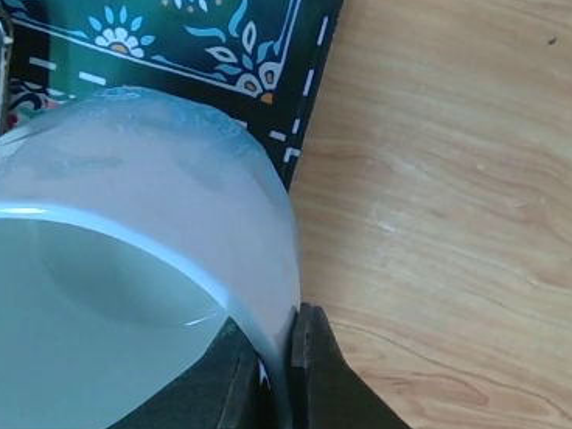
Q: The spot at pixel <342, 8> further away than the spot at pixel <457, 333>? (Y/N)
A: N
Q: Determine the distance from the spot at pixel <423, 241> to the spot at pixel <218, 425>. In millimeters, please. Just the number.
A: 162
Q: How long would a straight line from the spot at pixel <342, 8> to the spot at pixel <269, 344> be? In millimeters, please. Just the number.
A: 130
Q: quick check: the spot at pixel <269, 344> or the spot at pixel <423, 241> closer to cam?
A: spot at pixel <269, 344>
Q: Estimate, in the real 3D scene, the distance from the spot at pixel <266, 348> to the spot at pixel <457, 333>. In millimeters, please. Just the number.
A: 148
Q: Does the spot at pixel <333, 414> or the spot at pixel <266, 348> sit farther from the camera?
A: spot at pixel <266, 348>
